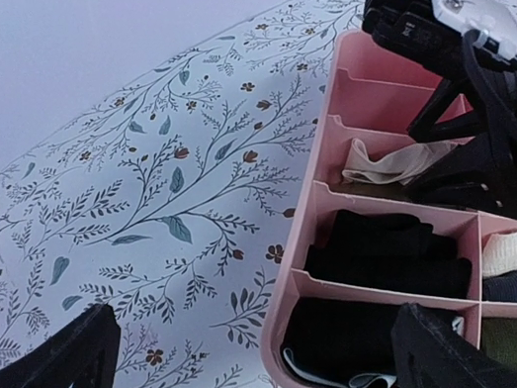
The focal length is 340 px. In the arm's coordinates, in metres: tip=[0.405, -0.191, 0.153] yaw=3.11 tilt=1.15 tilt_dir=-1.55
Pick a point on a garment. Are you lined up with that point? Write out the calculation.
Garment: at (509, 346)
Where the gripper would land if it went straight down: (274, 352)
Gap right in the picture ≈ 0.138 m
Gap up in the picture ≈ -0.019 m
Picture right, in the arm's axes = (cos(yaw), sin(yaw)) = (cos(3.11), sin(3.11)) = (-1.000, 0.032)
Picture up, in the arm's axes = (-sin(yaw), cos(yaw)) = (-0.032, -1.000)
Move = gap right × picture right + gap up × picture up = 0.138 × (-1.000, 0.032) + (-0.019) × (-0.032, -1.000) = (-0.137, 0.023) m
New position = tip + move = (0.405, -0.191) + (-0.137, 0.023) = (0.268, -0.168) m
Distance to move = √((-0.137)² + 0.023²) = 0.139 m
Lined up (within 0.02 m)? 0.139 ≥ 0.02, so no
